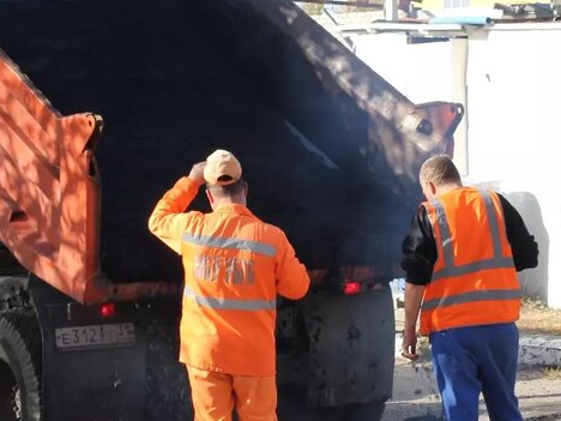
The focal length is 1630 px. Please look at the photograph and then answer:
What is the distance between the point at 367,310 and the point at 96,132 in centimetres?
192

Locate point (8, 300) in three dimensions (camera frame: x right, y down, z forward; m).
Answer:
(-1.44, 0.48, 8.68)

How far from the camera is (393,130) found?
27.8 feet

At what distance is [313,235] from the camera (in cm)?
830

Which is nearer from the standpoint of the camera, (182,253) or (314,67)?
(182,253)

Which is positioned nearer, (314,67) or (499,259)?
(499,259)

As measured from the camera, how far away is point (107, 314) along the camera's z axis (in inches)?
310

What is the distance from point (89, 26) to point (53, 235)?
7.27ft

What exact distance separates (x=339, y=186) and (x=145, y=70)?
4.72 feet

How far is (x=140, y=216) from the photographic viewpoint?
26.1ft

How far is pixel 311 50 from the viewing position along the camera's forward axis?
904 cm

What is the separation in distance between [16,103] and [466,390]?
2645mm

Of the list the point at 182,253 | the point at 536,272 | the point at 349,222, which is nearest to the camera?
the point at 182,253

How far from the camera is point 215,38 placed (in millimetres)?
9695

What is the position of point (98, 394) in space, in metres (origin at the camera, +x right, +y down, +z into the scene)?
(-0.88, 0.88, 7.92)

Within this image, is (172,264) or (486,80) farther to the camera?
(486,80)

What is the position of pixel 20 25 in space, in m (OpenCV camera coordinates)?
(-1.51, -1.07, 9.47)

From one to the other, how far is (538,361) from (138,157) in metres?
5.40

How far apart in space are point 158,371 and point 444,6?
3126cm

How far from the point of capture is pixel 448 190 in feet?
23.4

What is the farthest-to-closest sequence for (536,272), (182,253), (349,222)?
(536,272) → (349,222) → (182,253)

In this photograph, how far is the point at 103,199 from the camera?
7.91m

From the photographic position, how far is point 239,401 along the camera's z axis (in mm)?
6891
